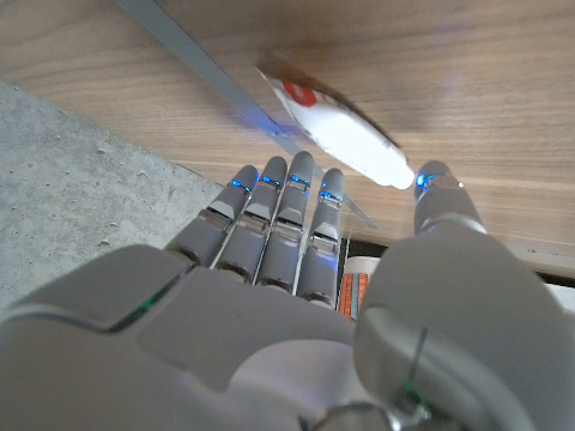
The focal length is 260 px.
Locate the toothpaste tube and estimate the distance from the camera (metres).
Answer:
(336, 127), 0.135 metres

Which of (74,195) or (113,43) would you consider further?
(74,195)

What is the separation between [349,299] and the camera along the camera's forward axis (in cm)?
65.6

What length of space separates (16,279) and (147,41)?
0.263 metres

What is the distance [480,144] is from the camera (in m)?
0.143

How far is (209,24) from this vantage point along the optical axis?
0.119 metres

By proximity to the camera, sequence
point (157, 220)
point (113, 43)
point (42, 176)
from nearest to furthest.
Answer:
point (113, 43) → point (42, 176) → point (157, 220)

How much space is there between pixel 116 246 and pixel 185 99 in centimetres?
22.7

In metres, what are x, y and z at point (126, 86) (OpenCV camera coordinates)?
(-0.110, -0.082, 0.199)

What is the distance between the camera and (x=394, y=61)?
4.21 inches

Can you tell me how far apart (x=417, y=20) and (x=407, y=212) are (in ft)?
0.855

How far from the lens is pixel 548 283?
47.4 cm

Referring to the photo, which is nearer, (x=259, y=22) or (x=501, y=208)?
(x=259, y=22)

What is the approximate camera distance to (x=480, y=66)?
0.096m

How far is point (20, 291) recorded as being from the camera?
27.8 centimetres

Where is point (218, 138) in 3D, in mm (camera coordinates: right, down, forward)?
(-60, -64, 247)

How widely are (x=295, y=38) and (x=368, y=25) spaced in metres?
0.031

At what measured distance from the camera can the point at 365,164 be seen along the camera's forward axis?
154mm
